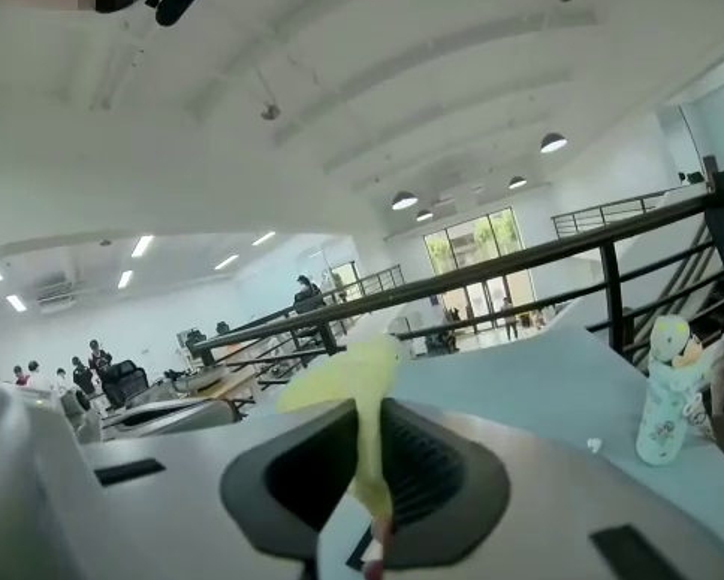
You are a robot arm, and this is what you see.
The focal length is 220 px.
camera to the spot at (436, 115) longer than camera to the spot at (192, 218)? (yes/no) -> Yes.
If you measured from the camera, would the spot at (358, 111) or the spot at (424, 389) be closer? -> The spot at (424, 389).
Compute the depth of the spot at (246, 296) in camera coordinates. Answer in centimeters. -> Approx. 636 centimetres.
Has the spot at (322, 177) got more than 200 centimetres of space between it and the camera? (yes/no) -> Yes.
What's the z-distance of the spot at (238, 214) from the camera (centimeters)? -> Approx. 293 centimetres.
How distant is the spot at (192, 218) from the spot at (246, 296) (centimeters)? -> Approx. 449 centimetres.
